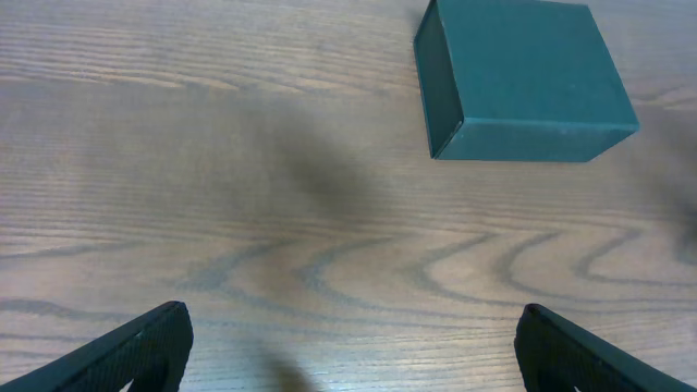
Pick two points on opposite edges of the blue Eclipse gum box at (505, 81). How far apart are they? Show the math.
Physical size ≈ 21.9 cm
Edges: (420, 81), (621, 81)
Apparent size = 621 − 420 = 201 px
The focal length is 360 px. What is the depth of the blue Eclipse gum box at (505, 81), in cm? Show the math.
Distance from the camera = focal length × physical size / apparent size = 360 × 21.9 / 201 = 39.2 cm
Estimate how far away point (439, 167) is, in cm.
41.3
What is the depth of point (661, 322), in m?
0.384
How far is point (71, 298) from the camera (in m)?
0.305
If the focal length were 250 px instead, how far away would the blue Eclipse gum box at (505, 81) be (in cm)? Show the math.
Distance from the camera = focal length × physical size / apparent size = 250 × 21.9 / 201 = 27.2 cm
